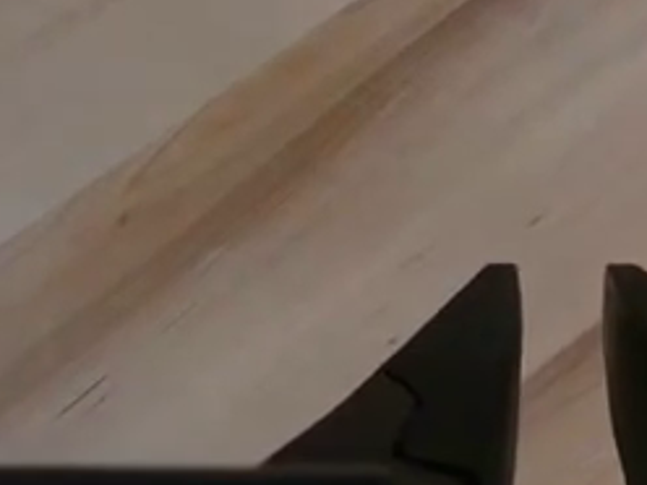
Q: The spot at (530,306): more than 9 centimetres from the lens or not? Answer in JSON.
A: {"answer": true}
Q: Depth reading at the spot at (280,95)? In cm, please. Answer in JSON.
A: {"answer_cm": 17.6}
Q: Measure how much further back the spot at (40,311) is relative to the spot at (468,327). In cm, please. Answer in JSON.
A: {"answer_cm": 9.7}
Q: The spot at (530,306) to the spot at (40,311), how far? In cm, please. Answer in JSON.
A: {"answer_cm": 10.2}
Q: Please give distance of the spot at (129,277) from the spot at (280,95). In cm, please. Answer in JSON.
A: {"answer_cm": 4.7}
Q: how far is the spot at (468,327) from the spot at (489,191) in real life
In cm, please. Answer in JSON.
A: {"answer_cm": 10.3}
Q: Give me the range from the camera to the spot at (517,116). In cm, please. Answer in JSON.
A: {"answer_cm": 18.1}
